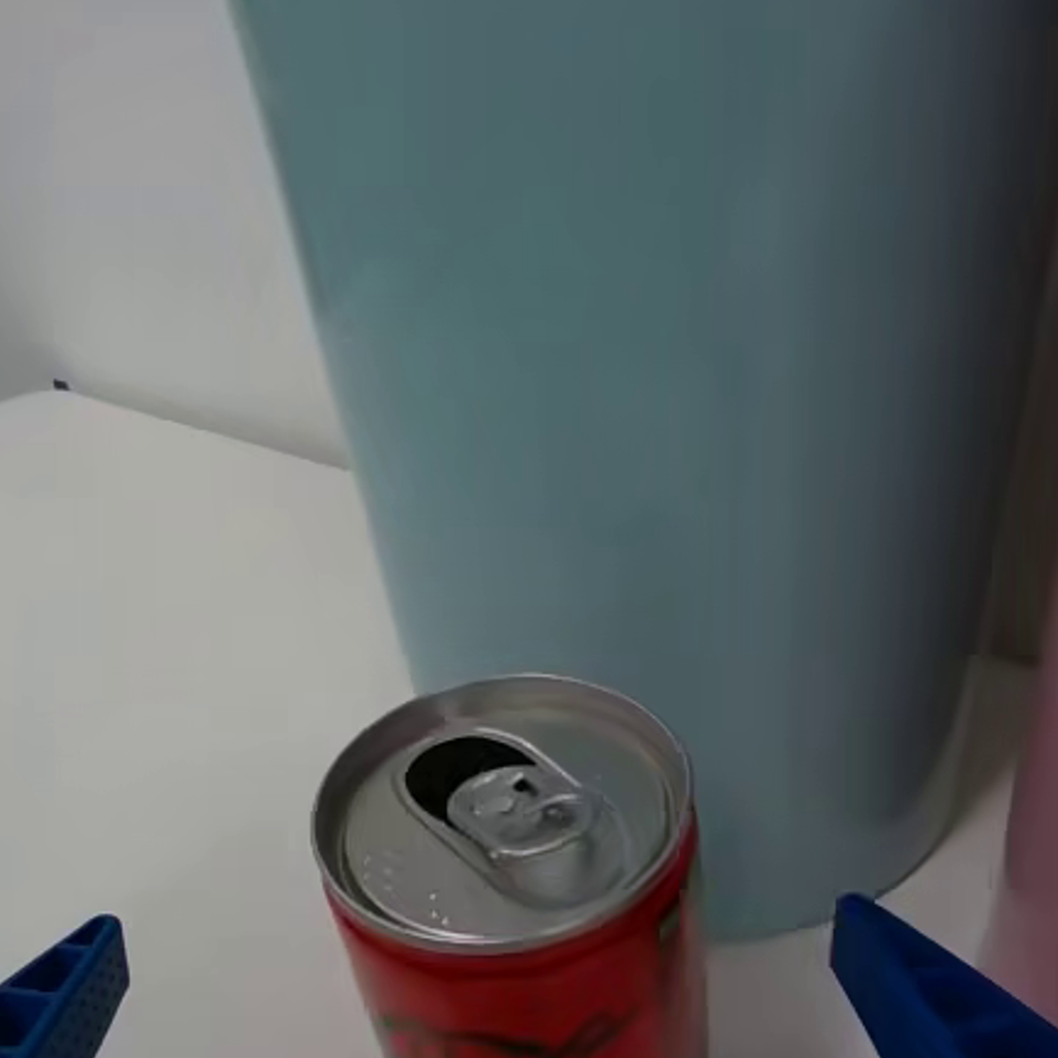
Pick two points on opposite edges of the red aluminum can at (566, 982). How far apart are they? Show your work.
Physical size ≈ 4.6 cm
Edge pixels: (376, 1037), (698, 945)
Size in pixels = √((698 − 376)² + (1037 − 945)²) = 335 px
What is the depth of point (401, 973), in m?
0.12
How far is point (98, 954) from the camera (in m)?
0.13
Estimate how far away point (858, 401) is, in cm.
15.1
